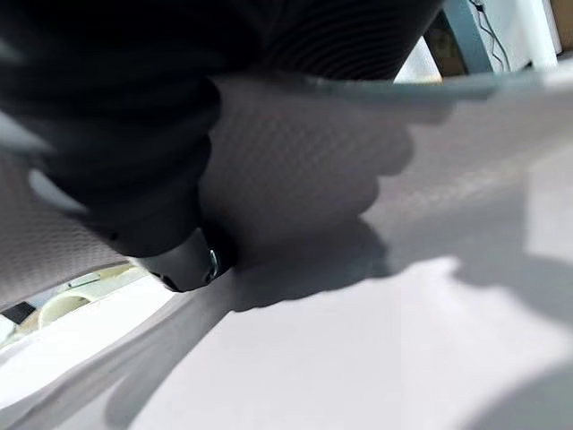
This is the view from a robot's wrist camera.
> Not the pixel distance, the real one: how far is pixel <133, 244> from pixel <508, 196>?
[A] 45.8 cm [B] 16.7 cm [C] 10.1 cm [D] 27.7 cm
C
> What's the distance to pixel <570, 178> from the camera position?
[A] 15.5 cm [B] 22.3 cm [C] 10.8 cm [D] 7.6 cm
D
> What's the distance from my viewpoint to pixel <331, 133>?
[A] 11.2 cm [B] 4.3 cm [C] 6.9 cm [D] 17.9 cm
C
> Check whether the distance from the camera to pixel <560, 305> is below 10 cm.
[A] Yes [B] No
A
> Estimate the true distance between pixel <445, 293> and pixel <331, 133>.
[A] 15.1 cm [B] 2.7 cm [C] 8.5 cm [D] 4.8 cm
D
